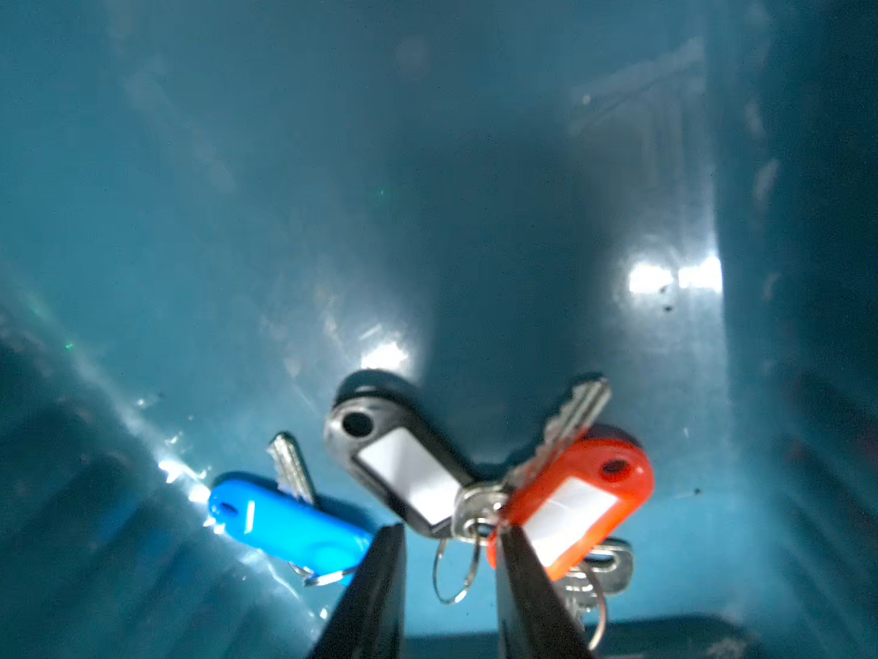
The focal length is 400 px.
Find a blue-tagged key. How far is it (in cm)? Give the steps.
Pixel: (270, 520)
Edge pixels: (256, 482), (337, 580)
Size in pixels = √((337 - 256)² + (580 - 482)²) = 127 px
True size ≈ 3.5 cm
Distance = focal length × true size / size in pixels = 400 × 3.5 / 127 = 11.0 cm
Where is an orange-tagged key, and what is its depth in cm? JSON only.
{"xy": [594, 485], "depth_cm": 8.6}
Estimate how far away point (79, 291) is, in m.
0.081
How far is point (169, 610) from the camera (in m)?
0.099
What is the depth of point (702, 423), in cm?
8.0
